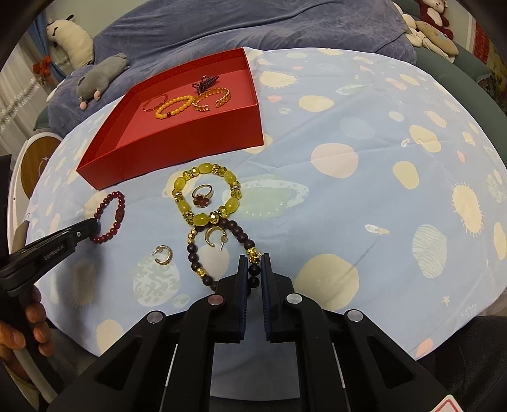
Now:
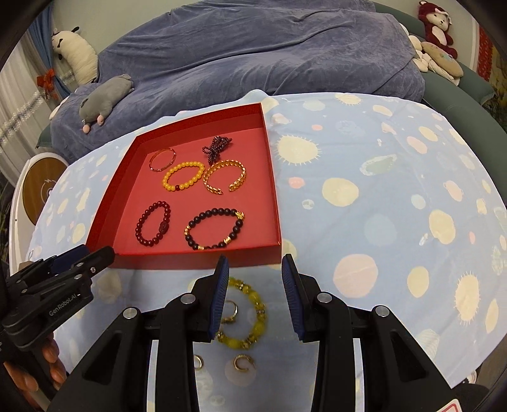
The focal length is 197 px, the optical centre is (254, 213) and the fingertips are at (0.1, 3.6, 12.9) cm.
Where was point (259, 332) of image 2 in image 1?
[232, 209]
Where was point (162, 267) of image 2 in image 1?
[146, 169]
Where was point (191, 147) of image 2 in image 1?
[181, 89]
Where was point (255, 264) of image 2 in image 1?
[233, 150]
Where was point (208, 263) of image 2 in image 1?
[189, 151]
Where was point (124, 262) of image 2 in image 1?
[112, 169]
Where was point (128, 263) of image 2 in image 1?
[116, 170]
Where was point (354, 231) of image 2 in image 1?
[329, 127]
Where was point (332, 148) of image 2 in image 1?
[310, 78]
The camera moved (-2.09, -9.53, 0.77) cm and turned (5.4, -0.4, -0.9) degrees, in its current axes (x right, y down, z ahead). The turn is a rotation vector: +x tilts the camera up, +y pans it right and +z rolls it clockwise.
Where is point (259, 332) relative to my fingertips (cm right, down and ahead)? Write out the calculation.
In image 1: (232, 209)
Lens distortion: too large to triangulate
Depth ≈ 15.4 cm
Right of the camera ≈ 0.5 cm
Down from the camera ≈ 10.7 cm
Offset = (right, down, depth) − fingertips = (0.5, 10.7, 15.4) − (0.1, 3.6, 12.9) = (0.4, 7.1, 2.5) cm
Is that point where the fingertips would close? no
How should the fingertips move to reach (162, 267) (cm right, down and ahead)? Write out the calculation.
In image 1: (146, 169)
Lens distortion: too large to triangulate
Depth ≈ 19.3 cm
Right of the camera ≈ -10.0 cm
Down from the camera ≈ 5.9 cm
Offset = (right, down, depth) − fingertips = (-10.0, 5.9, 19.3) − (0.1, 3.6, 12.9) = (-10.1, 2.3, 6.4) cm
Is that point where the fingertips would close? no
